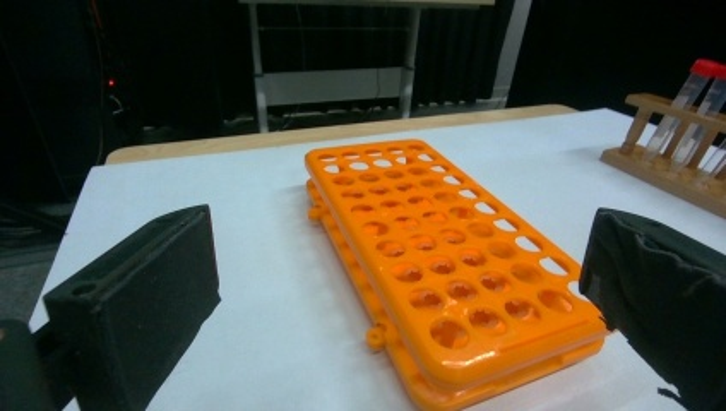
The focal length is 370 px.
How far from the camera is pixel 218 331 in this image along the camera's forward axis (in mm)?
232

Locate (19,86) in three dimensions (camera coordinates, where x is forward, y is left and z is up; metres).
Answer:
(1.081, 1.005, 0.350)

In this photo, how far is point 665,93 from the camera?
104.6 centimetres

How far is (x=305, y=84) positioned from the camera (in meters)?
1.791

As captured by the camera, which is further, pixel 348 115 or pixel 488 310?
pixel 348 115

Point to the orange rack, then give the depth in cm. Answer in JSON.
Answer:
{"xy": [437, 257], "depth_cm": 22.9}

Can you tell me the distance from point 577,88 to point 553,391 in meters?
1.387

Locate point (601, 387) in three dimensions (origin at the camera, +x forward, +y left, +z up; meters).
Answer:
(0.211, -0.137, -0.104)

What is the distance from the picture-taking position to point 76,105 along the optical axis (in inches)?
46.72

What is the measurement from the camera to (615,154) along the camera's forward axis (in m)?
0.462

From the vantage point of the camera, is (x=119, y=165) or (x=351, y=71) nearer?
(x=119, y=165)

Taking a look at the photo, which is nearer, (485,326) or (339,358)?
(485,326)

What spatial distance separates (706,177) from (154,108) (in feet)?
6.579

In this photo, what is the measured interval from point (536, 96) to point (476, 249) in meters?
1.490

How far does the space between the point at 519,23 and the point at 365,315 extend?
284.7 centimetres

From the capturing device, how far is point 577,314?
0.195 m

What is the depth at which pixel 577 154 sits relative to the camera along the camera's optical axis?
0.493m

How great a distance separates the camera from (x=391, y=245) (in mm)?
238
